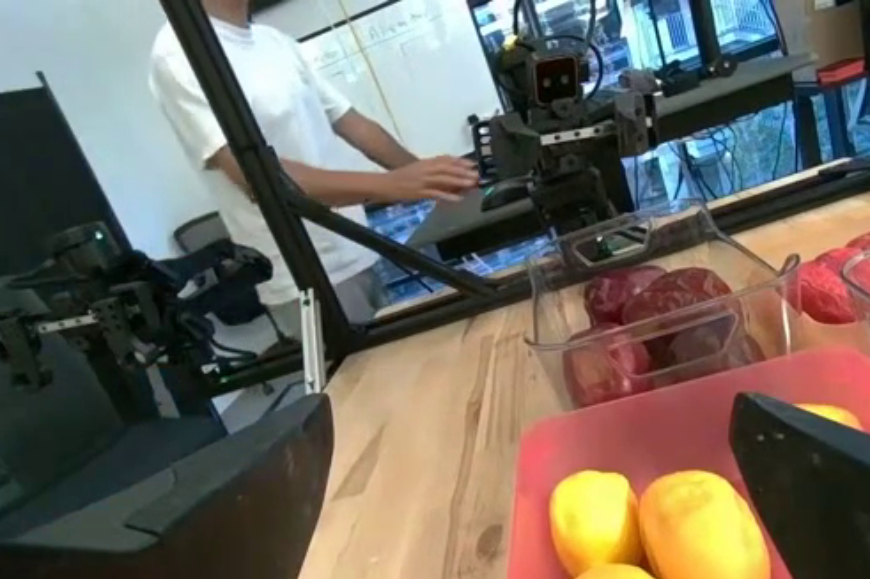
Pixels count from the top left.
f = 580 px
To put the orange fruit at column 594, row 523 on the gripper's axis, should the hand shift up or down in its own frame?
down
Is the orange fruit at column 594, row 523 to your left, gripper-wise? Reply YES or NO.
NO
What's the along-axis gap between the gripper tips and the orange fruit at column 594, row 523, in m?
0.138
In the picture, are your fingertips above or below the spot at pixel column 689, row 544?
above
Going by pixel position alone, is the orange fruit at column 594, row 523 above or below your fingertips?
below
